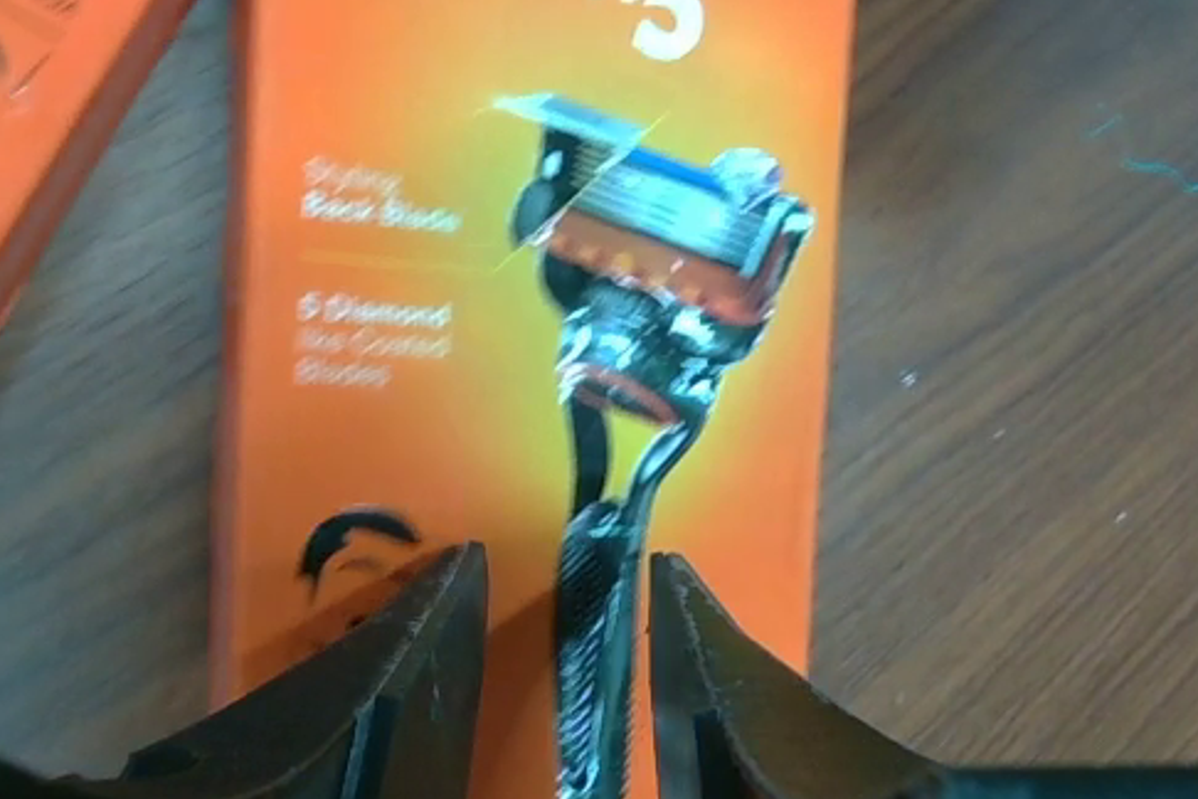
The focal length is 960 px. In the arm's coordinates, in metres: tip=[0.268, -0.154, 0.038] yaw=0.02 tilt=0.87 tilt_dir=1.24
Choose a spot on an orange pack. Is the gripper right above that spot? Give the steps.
Orange pack: at (548, 40)
Spot straight below the gripper: (548, 562)
Gap right in the picture ~ -0.001 m
Gap up in the picture ~ 0.082 m
Picture right, in the arm's axes = (cos(yaw), sin(yaw)) = (cos(0.02), sin(0.02)) = (1.000, 0.020)
Picture up, in the arm's axes = (-sin(yaw), cos(yaw)) = (-0.020, 1.000)
Move = gap right * picture right + gap up * picture up = -0.001 * (1.000, 0.020) + 0.082 * (-0.020, 1.000) = (-0.003, 0.082) m
New position = tip + move = (0.268, -0.154) + (-0.003, 0.082) = (0.265, -0.072) m
Length of the move = sqrt((-0.003)**2 + 0.082**2) = 0.082 m
Lined up (within 0.02 m)? 0.082 >= 0.02, so no
